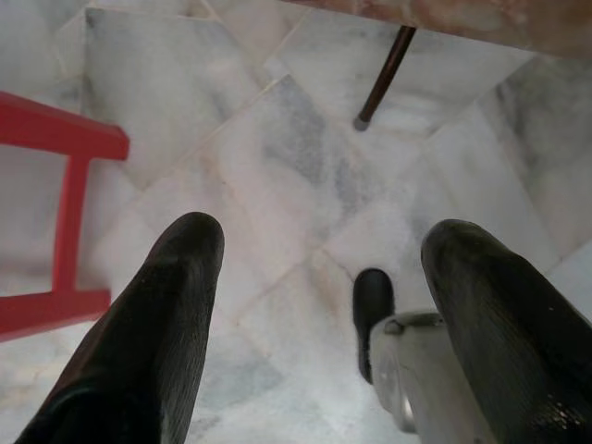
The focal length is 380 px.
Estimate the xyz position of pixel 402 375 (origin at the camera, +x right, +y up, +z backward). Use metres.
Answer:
(0.065, -0.095, -0.234)

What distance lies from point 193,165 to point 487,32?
0.48 m

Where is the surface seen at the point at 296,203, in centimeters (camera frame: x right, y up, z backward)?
(-0.7, 3.8, -65.3)

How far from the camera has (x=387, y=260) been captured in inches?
25.59

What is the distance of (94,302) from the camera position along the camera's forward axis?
61.5 centimetres

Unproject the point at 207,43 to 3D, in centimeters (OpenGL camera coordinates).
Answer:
(-16.5, 32.4, -65.6)

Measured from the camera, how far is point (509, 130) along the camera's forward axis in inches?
25.69

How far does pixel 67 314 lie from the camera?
0.56m

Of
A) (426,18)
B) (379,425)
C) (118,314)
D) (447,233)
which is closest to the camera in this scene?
(118,314)

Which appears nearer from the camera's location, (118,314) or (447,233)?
(118,314)

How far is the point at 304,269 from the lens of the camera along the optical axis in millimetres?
651

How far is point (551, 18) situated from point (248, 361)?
0.62 meters

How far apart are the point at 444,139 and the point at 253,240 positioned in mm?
378

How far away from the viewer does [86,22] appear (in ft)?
2.17

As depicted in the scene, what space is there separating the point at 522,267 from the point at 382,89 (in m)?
0.53

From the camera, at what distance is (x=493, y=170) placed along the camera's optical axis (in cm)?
65.2

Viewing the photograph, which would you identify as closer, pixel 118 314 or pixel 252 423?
pixel 118 314

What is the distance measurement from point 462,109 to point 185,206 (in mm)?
518

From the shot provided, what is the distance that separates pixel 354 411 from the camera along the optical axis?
64.4 cm

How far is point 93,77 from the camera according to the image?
2.160ft

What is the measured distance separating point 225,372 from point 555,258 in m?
0.61

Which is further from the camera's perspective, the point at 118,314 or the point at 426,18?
the point at 426,18

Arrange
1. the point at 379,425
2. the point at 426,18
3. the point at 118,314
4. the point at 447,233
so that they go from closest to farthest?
the point at 118,314 < the point at 447,233 < the point at 426,18 < the point at 379,425
